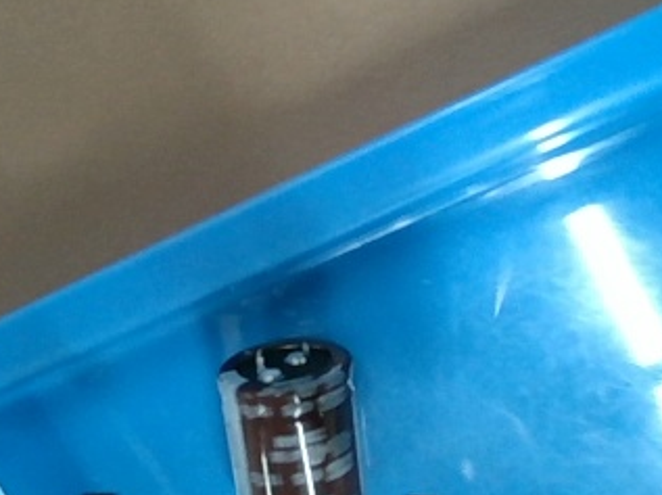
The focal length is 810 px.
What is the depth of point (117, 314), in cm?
15.9
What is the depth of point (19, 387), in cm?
17.3
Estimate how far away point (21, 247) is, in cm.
19.6
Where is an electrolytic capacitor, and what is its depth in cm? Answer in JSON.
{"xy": [287, 393], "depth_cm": 16.7}
